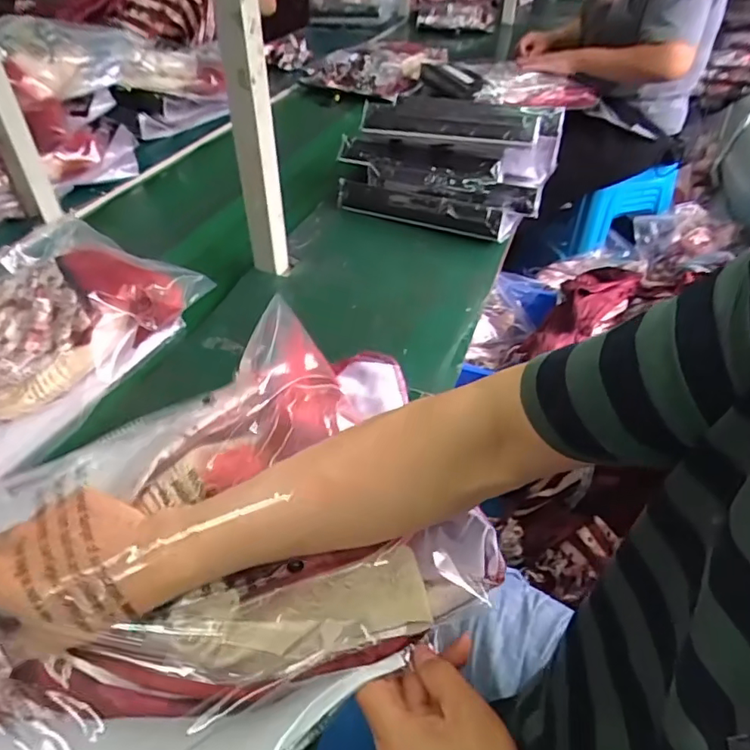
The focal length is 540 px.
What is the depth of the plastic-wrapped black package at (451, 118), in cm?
91.5
